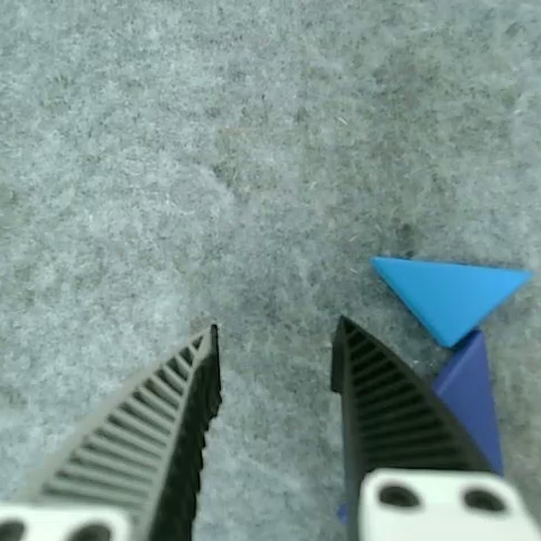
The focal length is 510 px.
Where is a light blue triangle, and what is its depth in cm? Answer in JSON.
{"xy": [450, 295], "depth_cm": 15.0}
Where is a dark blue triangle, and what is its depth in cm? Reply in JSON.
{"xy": [462, 383], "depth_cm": 14.5}
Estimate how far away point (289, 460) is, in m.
0.149
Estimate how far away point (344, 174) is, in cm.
16.5
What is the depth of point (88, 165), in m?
0.162
